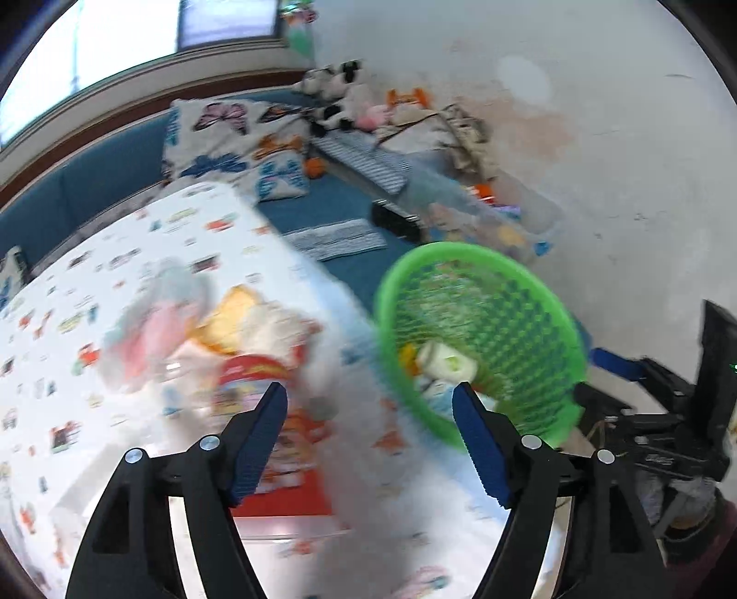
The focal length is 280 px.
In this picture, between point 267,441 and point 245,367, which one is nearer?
point 267,441

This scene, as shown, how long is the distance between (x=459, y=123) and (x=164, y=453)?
103.2 centimetres

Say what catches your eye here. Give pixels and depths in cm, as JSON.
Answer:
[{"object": "basket", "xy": [461, 251], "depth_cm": 34.4}, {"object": "tub", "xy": [248, 372], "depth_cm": 15.7}]

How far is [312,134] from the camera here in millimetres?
1020

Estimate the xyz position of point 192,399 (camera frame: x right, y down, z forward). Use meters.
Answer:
(-0.143, 0.070, 0.191)

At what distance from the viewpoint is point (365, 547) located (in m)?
0.146

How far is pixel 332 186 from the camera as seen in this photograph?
101.4cm

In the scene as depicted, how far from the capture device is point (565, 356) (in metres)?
0.299

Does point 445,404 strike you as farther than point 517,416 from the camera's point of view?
Yes

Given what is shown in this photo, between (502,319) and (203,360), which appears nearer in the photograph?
(203,360)

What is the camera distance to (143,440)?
0.158 meters

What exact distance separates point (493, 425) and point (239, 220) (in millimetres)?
369

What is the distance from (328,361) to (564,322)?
304 millimetres

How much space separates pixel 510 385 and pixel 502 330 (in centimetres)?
8.9

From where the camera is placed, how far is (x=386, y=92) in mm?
876

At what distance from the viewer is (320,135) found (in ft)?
3.342

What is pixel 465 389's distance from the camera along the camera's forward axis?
0.105 m

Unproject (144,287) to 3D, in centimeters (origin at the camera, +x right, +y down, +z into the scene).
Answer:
(-20.0, -2.4, 19.7)
